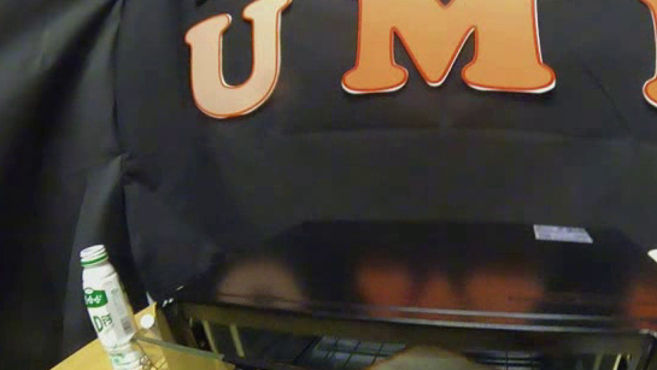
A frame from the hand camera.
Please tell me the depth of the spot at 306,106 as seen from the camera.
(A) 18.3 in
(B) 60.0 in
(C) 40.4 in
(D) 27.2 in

D

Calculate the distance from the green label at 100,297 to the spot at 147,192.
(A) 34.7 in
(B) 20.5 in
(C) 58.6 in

B

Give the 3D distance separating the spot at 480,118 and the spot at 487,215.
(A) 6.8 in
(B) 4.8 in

A

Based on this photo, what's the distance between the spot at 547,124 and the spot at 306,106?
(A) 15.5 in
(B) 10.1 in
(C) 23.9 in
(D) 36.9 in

A

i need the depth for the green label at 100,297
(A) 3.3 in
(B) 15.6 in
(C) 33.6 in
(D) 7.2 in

B

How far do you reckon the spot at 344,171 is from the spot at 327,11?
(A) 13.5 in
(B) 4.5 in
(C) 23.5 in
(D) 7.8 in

A

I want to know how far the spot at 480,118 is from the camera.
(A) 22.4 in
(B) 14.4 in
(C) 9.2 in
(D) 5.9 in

A

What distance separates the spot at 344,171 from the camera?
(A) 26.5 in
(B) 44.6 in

A

